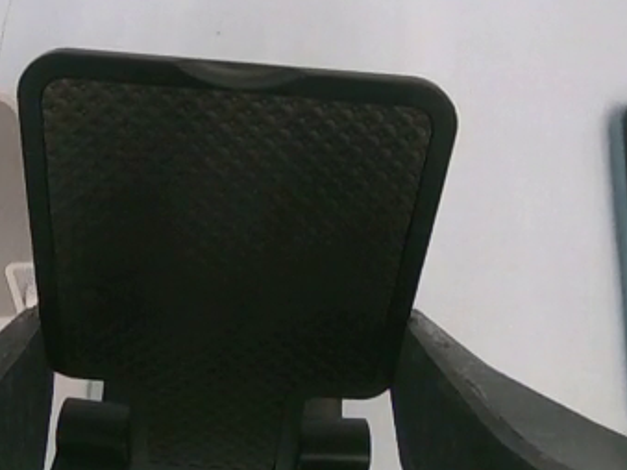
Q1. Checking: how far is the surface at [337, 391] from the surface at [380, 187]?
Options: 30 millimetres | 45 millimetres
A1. 45 millimetres

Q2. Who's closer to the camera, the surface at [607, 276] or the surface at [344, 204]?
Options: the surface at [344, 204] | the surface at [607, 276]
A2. the surface at [344, 204]

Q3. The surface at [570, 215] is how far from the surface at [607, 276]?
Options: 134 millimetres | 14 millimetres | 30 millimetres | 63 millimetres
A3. 30 millimetres

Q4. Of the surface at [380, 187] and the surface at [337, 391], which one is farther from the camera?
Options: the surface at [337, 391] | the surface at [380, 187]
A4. the surface at [337, 391]

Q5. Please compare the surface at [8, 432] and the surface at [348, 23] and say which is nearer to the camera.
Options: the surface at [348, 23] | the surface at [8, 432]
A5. the surface at [8, 432]

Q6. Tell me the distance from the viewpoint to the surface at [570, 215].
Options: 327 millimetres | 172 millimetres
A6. 327 millimetres

